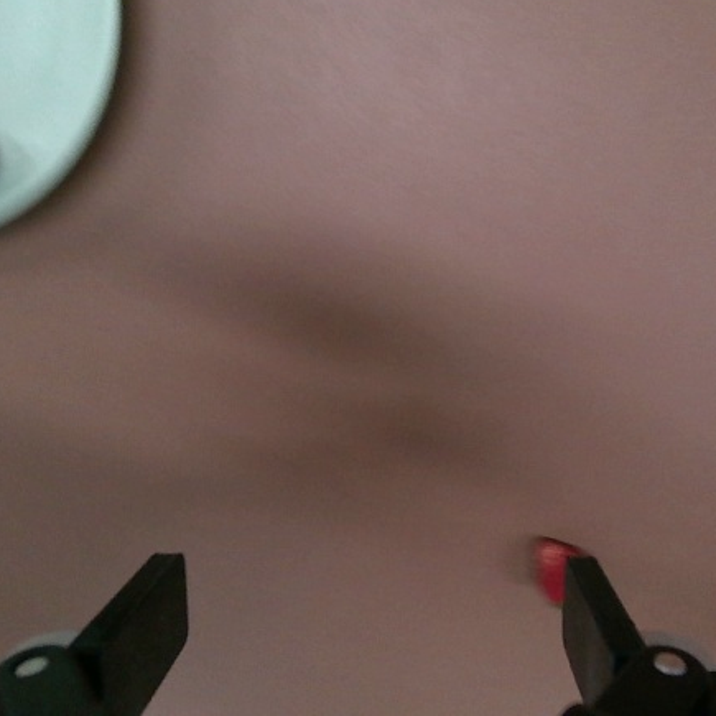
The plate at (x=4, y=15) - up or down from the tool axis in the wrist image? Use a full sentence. To face the plate head-on, the arm should shift in its camera frame up.
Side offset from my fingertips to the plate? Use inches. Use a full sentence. Compared with the fingertips, the plate sits off to the side by 6.1 in to the left.
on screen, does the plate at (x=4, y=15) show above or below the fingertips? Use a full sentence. The plate at (x=4, y=15) appears above the fingertips in the picture.
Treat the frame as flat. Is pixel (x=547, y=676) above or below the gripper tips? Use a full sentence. Pixel (x=547, y=676) appears below the gripper tips in the frame.
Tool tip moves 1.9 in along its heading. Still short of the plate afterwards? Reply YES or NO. YES
